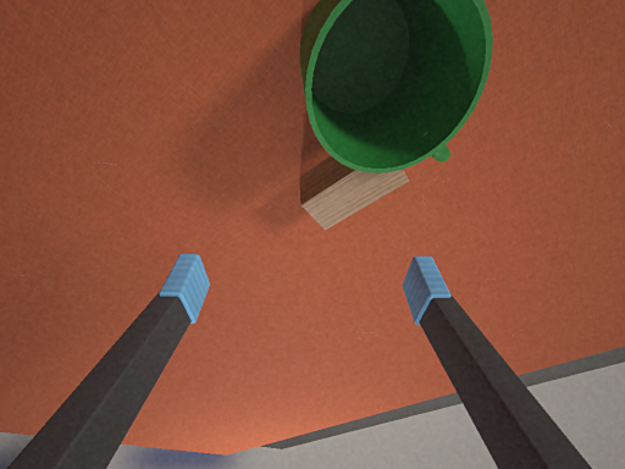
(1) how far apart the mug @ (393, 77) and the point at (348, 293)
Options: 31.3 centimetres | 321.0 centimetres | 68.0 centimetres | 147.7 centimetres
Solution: 31.3 centimetres
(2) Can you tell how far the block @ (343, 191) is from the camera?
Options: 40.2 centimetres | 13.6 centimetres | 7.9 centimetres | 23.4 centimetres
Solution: 23.4 centimetres
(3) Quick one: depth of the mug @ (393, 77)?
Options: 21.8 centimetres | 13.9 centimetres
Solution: 21.8 centimetres
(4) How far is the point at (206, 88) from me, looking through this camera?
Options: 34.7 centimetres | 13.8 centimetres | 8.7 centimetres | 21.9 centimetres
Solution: 21.9 centimetres
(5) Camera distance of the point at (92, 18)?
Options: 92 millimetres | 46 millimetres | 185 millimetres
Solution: 185 millimetres
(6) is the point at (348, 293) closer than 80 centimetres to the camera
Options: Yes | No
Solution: Yes
